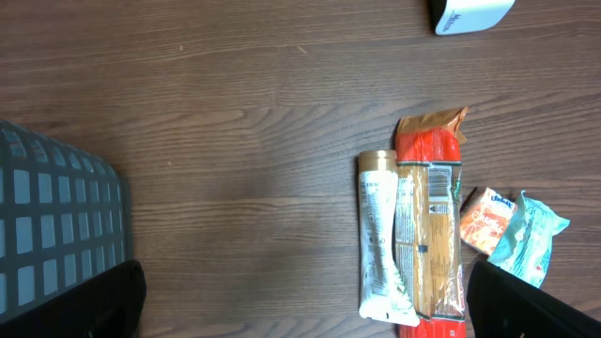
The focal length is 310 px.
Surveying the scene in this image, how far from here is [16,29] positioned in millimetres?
438

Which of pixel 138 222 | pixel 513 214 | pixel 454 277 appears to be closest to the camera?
pixel 454 277

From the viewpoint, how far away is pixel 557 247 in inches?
15.96

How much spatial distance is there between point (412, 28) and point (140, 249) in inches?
19.20

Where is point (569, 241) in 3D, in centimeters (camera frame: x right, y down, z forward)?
(36.0, 9.6, 40.6)

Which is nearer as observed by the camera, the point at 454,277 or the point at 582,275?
the point at 454,277

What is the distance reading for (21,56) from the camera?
1.426ft

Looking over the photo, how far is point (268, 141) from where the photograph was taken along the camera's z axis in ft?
1.379

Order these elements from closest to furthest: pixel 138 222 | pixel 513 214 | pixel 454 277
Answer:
pixel 454 277, pixel 513 214, pixel 138 222

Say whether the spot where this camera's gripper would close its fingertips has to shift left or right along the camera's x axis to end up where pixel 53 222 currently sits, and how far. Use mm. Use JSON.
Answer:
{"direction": "left", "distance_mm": 207}

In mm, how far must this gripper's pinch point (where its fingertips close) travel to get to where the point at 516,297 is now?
57

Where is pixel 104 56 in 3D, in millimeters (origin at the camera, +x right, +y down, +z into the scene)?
(-283, -163, 433)

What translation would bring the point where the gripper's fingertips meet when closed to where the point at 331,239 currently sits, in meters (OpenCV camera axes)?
(0.041, 0.059, 0.312)

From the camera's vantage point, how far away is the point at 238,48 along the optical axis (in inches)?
17.06

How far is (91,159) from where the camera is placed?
0.338m

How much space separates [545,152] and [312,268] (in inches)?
14.06

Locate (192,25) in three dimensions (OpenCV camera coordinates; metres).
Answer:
(-0.157, -0.208, 0.436)

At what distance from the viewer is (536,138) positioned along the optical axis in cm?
41.8

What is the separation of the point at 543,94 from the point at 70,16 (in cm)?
68.6

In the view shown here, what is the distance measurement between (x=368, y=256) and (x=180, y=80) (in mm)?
350

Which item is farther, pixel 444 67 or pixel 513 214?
pixel 444 67

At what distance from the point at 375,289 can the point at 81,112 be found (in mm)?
463

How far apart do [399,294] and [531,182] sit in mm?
244

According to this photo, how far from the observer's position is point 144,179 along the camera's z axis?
0.417 metres

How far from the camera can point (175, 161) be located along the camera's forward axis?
0.419 metres

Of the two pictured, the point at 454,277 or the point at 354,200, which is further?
the point at 354,200

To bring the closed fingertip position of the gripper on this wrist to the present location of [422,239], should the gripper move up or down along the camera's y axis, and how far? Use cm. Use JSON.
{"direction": "down", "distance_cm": 5.0}
